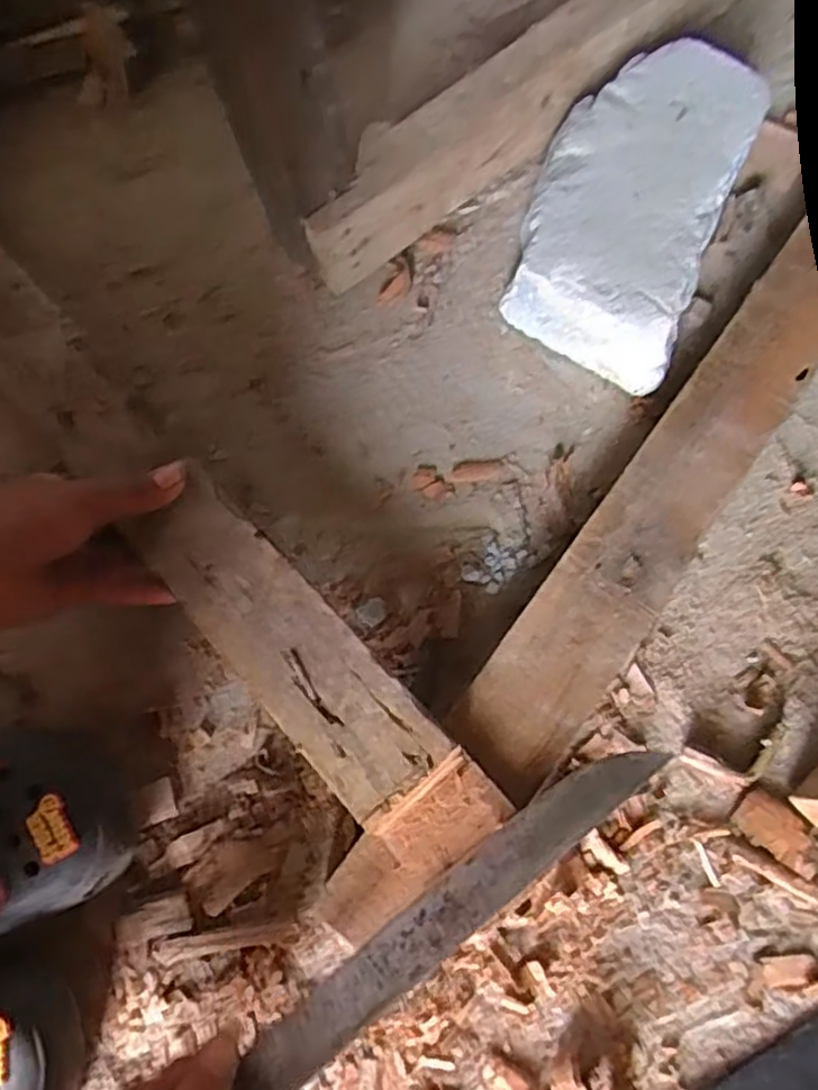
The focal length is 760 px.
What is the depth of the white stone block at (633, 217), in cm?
49.3
